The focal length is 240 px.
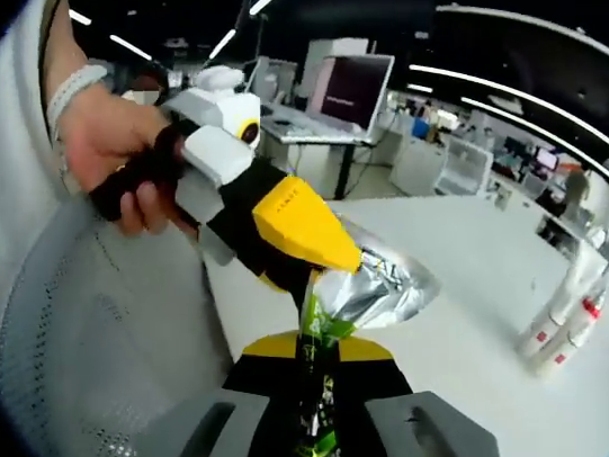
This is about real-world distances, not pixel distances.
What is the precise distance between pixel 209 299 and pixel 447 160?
204.6cm

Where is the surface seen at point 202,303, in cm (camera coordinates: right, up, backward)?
(-11.9, -8.6, -24.9)

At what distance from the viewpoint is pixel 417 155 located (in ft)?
7.996

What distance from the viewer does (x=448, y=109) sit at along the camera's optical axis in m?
4.039

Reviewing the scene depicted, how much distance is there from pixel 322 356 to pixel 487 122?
18.634 ft

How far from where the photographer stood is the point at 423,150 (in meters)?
2.337

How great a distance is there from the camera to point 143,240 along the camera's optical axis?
31.1cm

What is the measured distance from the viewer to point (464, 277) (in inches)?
14.01

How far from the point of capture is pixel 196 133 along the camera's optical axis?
0.111 m

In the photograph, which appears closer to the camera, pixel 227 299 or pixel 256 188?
pixel 256 188

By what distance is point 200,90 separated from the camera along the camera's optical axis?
145 millimetres

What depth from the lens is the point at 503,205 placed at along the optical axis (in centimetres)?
165.7

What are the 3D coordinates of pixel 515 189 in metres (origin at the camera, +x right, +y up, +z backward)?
(1.994, 0.365, -1.595)

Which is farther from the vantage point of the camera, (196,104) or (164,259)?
(164,259)

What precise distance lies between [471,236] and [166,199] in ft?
2.092

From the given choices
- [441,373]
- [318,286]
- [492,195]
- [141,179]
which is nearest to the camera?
[318,286]

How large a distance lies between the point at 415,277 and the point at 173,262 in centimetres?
29.4
